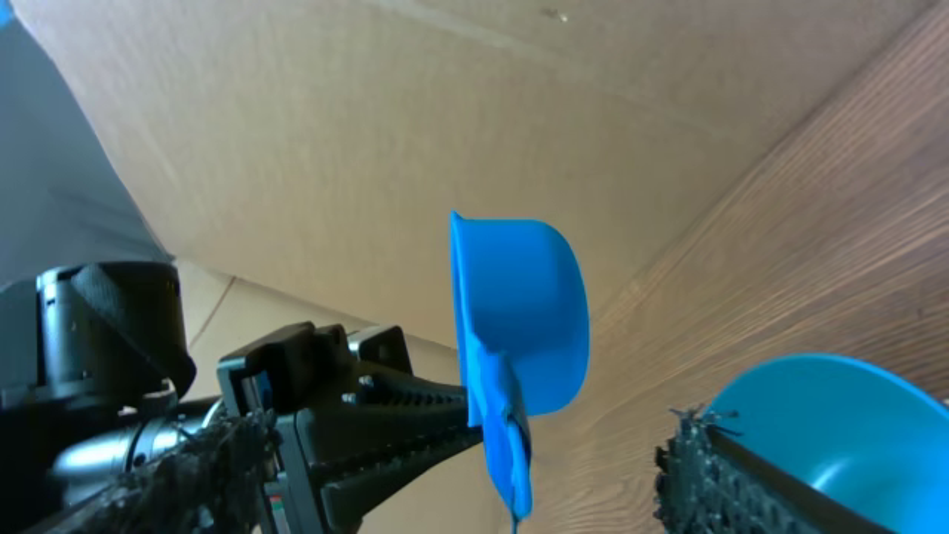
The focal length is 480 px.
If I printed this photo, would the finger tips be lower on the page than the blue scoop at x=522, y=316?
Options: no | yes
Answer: yes
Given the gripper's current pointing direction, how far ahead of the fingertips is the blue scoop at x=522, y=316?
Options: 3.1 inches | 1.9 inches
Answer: 3.1 inches
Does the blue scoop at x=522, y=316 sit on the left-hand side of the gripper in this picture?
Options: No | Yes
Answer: No
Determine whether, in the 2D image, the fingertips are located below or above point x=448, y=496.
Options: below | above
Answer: above
